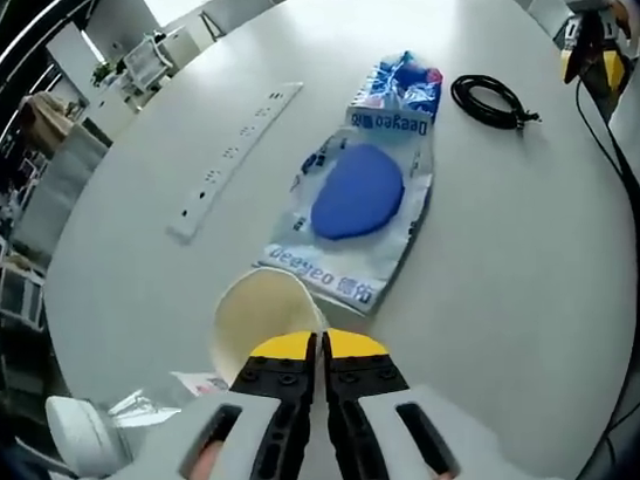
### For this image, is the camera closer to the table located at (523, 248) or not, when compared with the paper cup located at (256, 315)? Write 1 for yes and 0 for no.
0

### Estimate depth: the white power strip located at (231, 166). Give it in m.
0.296 m

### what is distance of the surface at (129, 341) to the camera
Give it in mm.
232 mm

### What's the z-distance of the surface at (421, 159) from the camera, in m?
0.216 m

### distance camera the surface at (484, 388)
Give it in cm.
13.7 cm

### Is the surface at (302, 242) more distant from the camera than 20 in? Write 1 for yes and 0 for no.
0

